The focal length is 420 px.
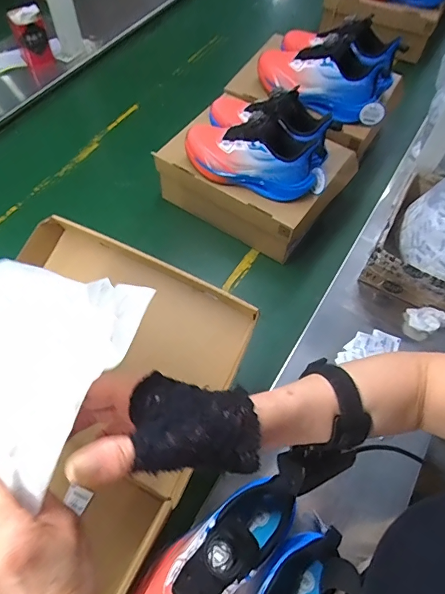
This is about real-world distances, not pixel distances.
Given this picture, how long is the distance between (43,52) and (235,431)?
3.678ft

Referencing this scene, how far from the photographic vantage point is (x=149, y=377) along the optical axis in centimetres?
27.8

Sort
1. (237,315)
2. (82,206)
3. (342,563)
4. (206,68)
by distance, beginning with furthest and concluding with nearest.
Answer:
1. (206,68)
2. (82,206)
3. (237,315)
4. (342,563)

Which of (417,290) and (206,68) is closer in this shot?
(417,290)

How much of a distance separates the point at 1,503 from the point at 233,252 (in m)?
0.641

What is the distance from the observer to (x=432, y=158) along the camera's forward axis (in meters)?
0.867

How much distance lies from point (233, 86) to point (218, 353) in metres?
0.629

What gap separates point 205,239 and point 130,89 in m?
0.804

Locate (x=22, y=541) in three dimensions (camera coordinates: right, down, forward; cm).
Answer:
(-11.5, 14.1, 24.2)

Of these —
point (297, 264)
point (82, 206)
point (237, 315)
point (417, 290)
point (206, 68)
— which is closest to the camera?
point (237, 315)

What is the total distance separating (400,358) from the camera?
36.2cm

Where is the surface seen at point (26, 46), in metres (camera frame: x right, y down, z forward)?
(-0.475, -0.606, 1.015)

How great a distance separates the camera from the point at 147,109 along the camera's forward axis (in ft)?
3.376

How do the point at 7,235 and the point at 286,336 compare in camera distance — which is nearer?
the point at 286,336

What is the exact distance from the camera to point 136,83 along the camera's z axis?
53.88 inches

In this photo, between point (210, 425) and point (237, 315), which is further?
point (237, 315)

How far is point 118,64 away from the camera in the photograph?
1368 millimetres

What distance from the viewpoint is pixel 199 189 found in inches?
30.49

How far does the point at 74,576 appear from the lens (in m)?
0.255

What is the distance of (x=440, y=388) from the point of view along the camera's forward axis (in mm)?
333

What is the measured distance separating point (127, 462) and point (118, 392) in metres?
0.289

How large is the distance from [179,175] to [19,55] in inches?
26.07

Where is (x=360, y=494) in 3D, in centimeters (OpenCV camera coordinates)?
(21.1, 30.1, 64.2)
